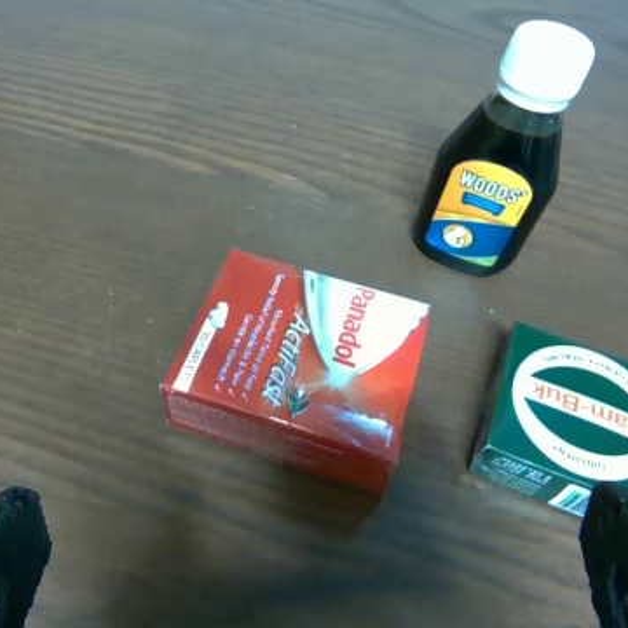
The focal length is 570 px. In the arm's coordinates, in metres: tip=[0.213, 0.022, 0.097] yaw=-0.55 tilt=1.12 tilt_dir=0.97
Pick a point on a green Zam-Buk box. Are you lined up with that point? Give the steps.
Green Zam-Buk box: pixel (573, 435)
Spot straight below the gripper: (260, 626)
Offset right in the image ≈ 0.111 m
Offset up in the image ≈ 0.061 m
Image right, in the arm's axes = (cos(yaw), sin(yaw)) = (cos(-0.55), sin(-0.55)) = (0.853, -0.523)
Image up, in the arm's axes = (-sin(yaw), cos(yaw)) = (0.523, 0.853)
Move = offset right × image right + offset up × image up = 0.111 × (0.853, -0.523) + 0.061 × (0.523, 0.853) = (0.127, -0.006) m
Target = tip + move = (0.213, 0.022) + (0.127, -0.006) = (0.340, 0.016) m
Length of the move = √(0.127² + (-0.006)²) = 0.127 m
Lined up (within 0.02 m)? 0.127 ≥ 0.02, so no
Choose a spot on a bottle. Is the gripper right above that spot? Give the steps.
Bottle: pixel (496, 171)
Spot straight below the gripper: (260, 626)
Offset right in the image ≈ 0.087 m
Offset up in the image ≈ 0.159 m
Image right, in the arm's axes = (cos(yaw), sin(yaw)) = (cos(-0.55), sin(-0.55)) = (0.853, -0.523)
Image up, in the arm's axes = (-sin(yaw), cos(yaw)) = (0.523, 0.853)
Move = offset right × image right + offset up × image up = 0.087 × (0.853, -0.523) + 0.159 × (0.523, 0.853) = (0.157, 0.090) m
Target = tip + move = (0.213, 0.022) + (0.157, 0.090) = (0.370, 0.112) m
Length of the move = √(0.157² + 0.090²) = 0.181 m
Lined up (within 0.02 m)? 0.181 ≥ 0.02, so no
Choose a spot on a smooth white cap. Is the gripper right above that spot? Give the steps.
Smooth white cap: pixel (550, 51)
Spot straight below the gripper: (260, 626)
Offset right in the image ≈ 0.090 m
Offset up in the image ≈ 0.168 m
Image right, in the arm's axes = (cos(yaw), sin(yaw)) = (cos(-0.55), sin(-0.55)) = (0.853, -0.523)
Image up, in the arm's axes = (-sin(yaw), cos(yaw)) = (0.523, 0.853)
Move = offset right × image right + offset up × image up = 0.090 × (0.853, -0.523) + 0.168 × (0.523, 0.853) = (0.165, 0.096) m
Target = tip + move = (0.213, 0.022) + (0.165, 0.096) = (0.378, 0.118) m
Length of the move = √(0.165² + 0.096²) = 0.191 m
Lined up (within 0.02 m)? 0.191 ≥ 0.02, so no
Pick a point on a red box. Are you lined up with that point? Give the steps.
Red box: pixel (290, 377)
Spot straight below the gripper: (260, 626)
Offset right in the image ≈ 0.006 m
Offset up in the image ≈ 0.076 m
Image right, in the arm's axes = (cos(yaw), sin(yaw)) = (cos(-0.55), sin(-0.55)) = (0.853, -0.523)
Image up, in the arm's axes = (-sin(yaw), cos(yaw)) = (0.523, 0.853)
Move = offset right × image right + offset up × image up = 0.006 × (0.853, -0.523) + 0.076 × (0.523, 0.853) = (0.045, 0.062) m
Target = tip + move = (0.213, 0.022) + (0.045, 0.062) = (0.258, 0.084) m
Length of the move = √(0.045² + 0.062²) = 0.077 m
Lined up (within 0.02 m)? 0.077 ≥ 0.02, so no
